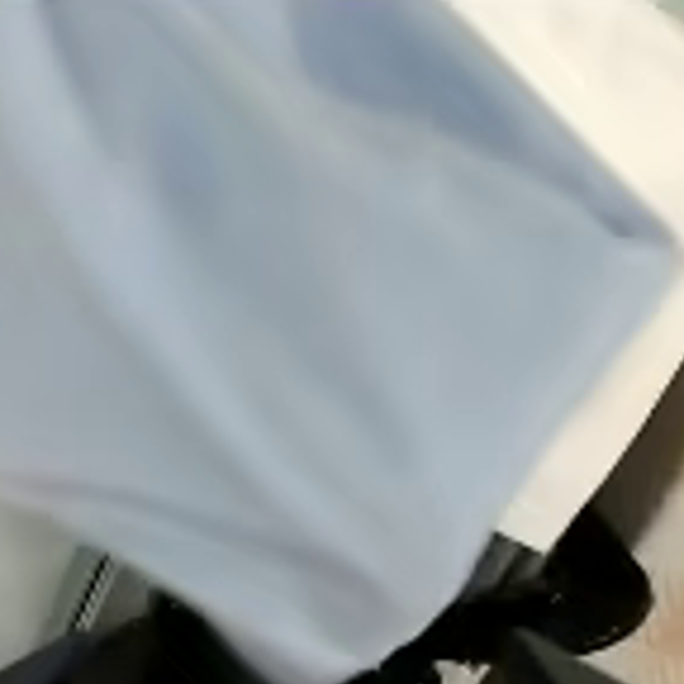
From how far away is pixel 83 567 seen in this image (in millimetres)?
429

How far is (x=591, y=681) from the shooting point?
0.167 metres

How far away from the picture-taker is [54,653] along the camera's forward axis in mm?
174

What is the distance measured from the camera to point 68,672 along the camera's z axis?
17.6 centimetres
